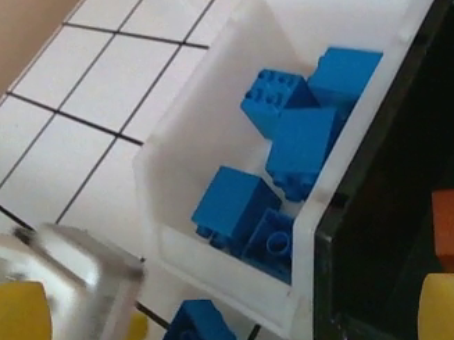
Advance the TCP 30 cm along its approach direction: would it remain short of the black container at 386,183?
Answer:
No
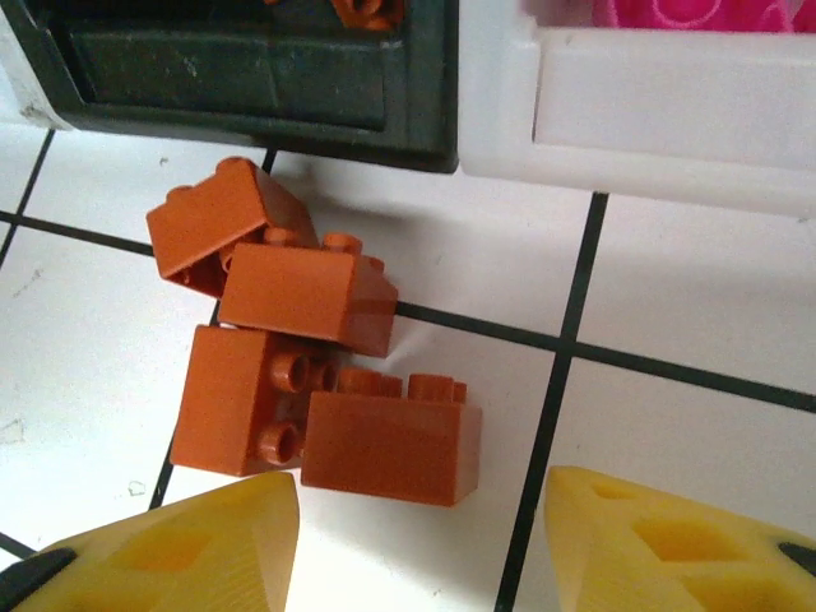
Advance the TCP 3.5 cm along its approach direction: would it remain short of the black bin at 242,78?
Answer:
Yes
